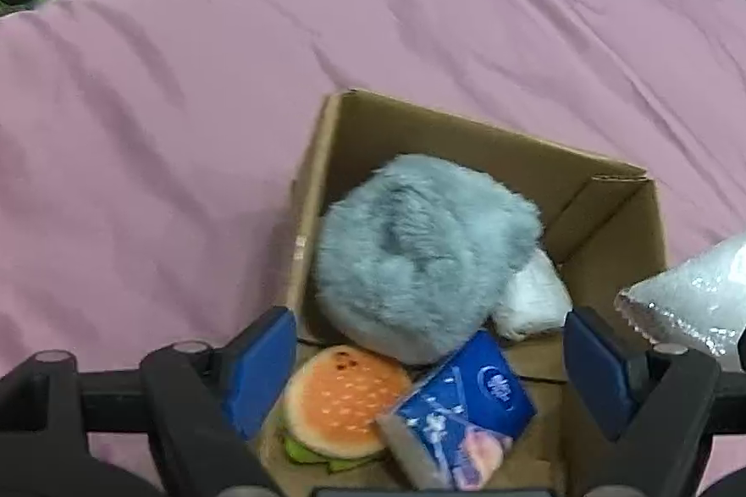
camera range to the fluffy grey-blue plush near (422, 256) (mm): 241
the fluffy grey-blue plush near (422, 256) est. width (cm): 8
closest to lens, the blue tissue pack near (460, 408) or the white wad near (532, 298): blue tissue pack
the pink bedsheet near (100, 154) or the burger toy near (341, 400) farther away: pink bedsheet
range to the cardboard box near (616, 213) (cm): 30
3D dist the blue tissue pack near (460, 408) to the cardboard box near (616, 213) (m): 0.12
